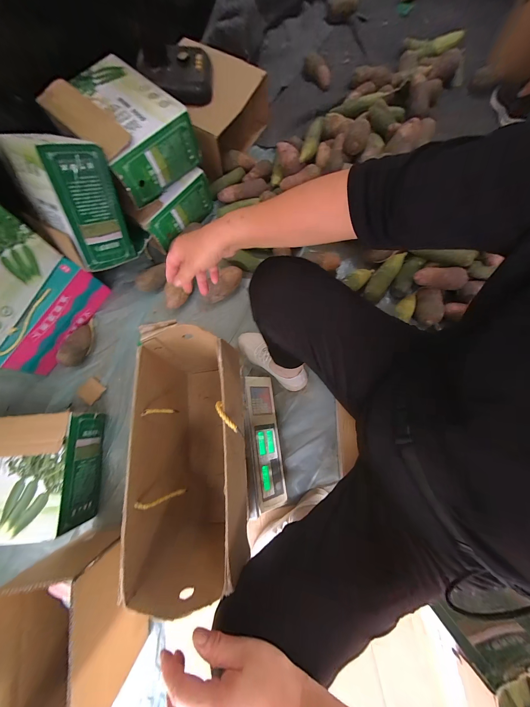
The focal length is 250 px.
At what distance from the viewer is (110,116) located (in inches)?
25.42

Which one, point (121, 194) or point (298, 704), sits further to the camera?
point (121, 194)

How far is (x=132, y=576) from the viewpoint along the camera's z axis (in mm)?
356

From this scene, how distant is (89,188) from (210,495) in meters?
0.775

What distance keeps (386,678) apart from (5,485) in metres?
0.978

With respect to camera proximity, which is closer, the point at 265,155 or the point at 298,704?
the point at 298,704

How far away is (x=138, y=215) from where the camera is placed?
2.448 feet

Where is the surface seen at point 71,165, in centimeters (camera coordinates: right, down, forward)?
(-44.1, -42.9, 56.8)

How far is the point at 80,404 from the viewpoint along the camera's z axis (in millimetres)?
750

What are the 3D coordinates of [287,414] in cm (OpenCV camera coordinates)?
(6.9, 18.2, 74.4)

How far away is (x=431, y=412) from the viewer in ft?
0.957

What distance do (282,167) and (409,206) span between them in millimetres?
855

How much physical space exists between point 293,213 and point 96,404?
2.502 feet

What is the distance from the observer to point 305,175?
85.1 centimetres

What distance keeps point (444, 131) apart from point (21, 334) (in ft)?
5.576

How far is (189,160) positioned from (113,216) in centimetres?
29.7

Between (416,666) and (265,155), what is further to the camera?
(265,155)

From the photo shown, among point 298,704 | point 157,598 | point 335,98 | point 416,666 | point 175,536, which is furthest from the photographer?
point 335,98

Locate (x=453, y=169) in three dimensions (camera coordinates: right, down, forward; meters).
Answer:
(0.171, -0.167, 0.226)

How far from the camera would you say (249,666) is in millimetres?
235

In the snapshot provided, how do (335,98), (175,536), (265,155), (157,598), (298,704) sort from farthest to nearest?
1. (335,98)
2. (265,155)
3. (175,536)
4. (157,598)
5. (298,704)

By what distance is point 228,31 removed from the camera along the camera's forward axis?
100.5cm

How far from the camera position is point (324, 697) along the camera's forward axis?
228 millimetres
